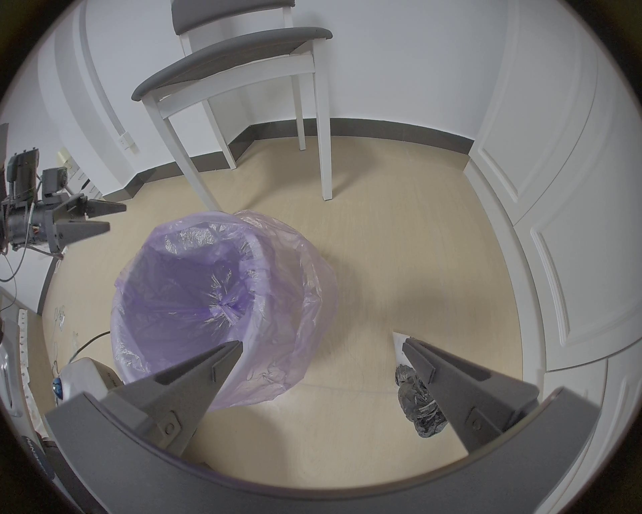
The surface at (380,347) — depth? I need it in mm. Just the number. 318
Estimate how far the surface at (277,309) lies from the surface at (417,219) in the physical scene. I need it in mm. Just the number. 489
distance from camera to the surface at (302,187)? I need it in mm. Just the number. 568
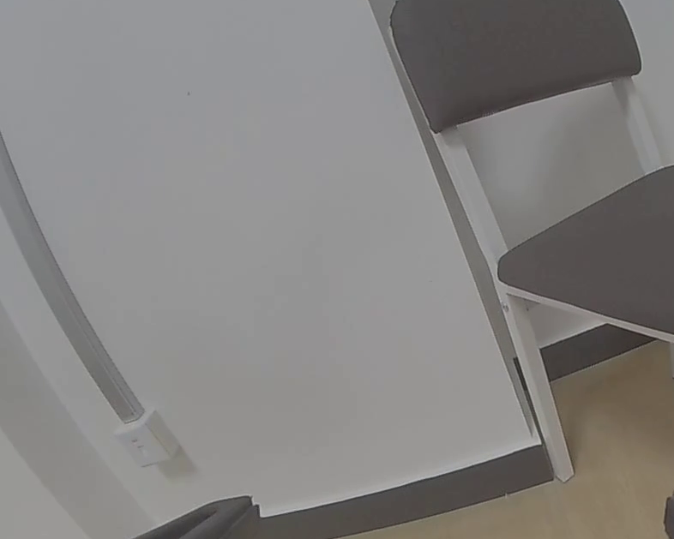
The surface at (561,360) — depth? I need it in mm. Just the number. 872
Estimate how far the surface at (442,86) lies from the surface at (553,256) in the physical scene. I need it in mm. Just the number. 237
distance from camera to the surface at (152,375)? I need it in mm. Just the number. 741
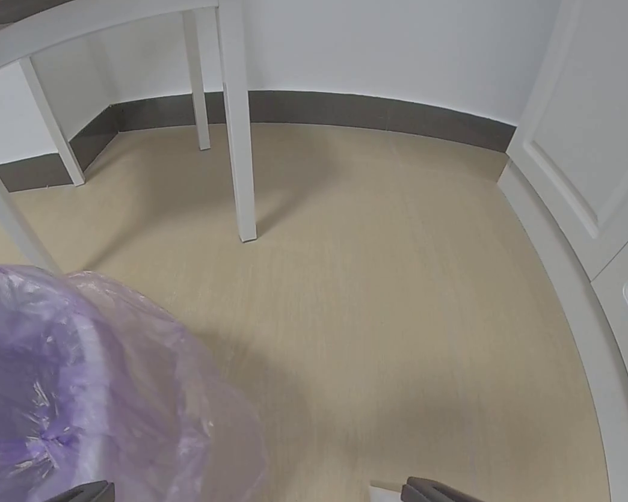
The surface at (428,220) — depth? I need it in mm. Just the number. 626
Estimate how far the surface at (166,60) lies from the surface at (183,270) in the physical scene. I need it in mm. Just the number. 633
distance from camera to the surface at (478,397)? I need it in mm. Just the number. 374
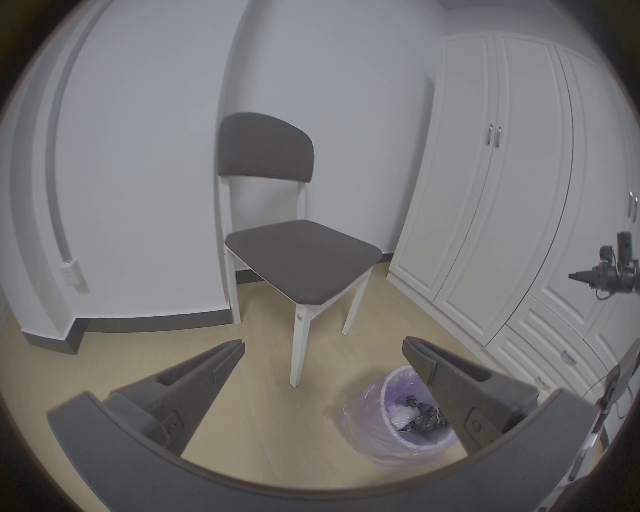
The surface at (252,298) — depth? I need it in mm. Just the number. 859
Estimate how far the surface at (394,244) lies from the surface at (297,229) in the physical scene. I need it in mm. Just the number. 1122
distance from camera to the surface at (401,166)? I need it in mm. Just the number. 1069
